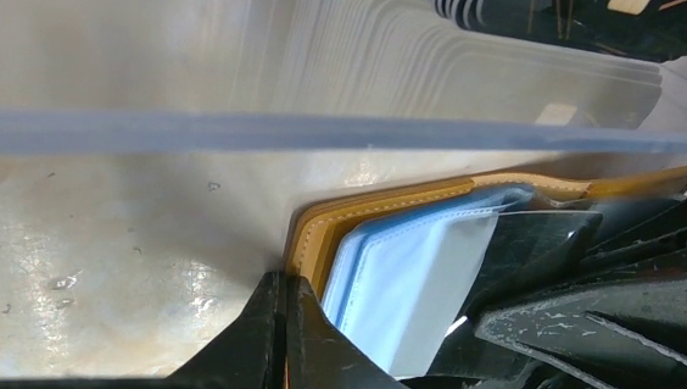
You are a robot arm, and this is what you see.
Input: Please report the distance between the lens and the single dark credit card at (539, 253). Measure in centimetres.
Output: 18.6
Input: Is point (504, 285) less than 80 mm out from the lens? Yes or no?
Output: No.
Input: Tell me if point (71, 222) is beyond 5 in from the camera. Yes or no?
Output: No.
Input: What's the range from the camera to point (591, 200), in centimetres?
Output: 18.4
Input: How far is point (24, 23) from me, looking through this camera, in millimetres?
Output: 75
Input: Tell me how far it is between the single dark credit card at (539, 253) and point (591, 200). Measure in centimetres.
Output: 2.4
